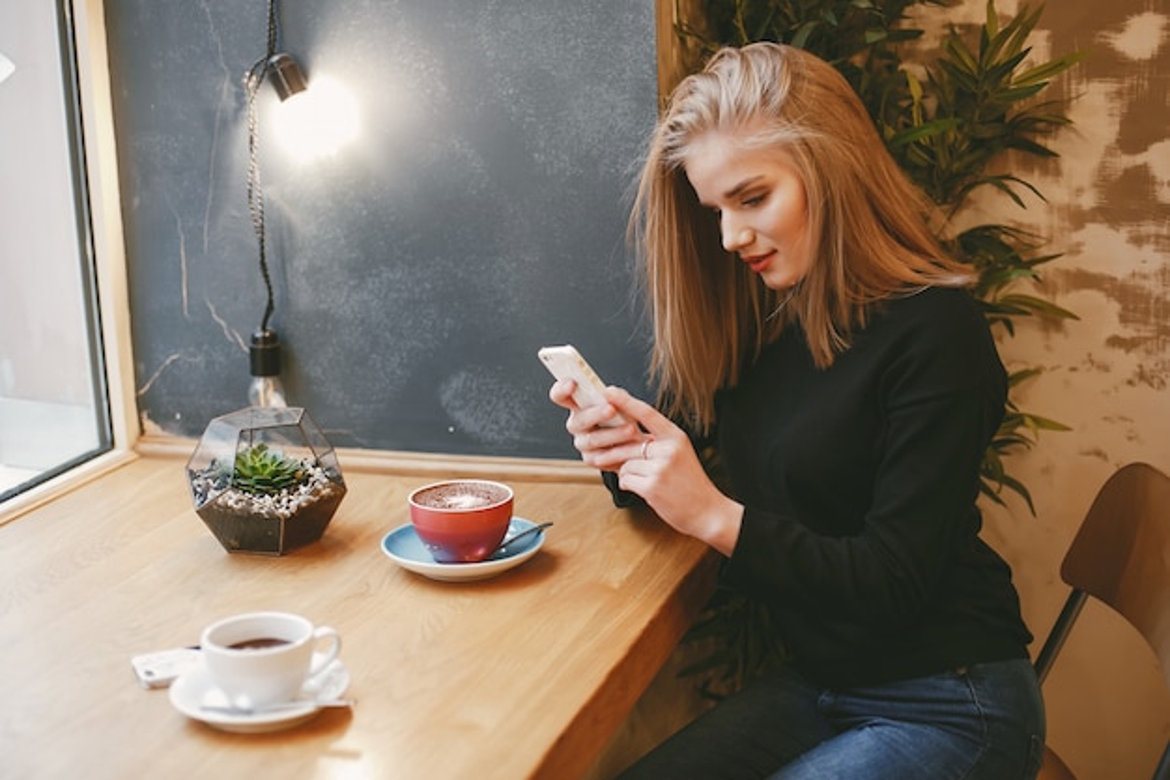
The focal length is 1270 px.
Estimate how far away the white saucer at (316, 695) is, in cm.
107.8
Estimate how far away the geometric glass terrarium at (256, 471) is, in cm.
147.7
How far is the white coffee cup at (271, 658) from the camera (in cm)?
105.9
